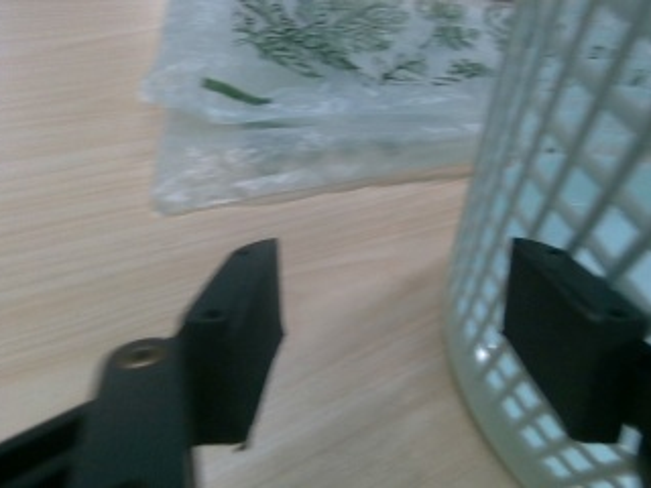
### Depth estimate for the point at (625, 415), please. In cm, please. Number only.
7.0

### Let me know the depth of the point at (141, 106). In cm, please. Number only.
27.1

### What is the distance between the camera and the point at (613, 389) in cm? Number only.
6.9

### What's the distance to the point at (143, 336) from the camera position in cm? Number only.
17.9

